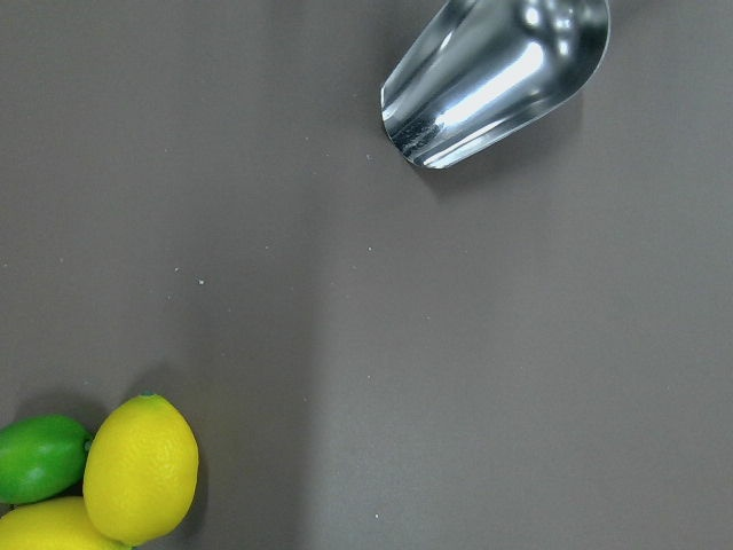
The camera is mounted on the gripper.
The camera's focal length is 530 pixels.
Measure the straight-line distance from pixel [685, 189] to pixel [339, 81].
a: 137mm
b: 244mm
b
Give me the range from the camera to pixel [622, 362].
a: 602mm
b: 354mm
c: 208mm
b
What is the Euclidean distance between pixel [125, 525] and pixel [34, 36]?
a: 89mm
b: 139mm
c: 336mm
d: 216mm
c
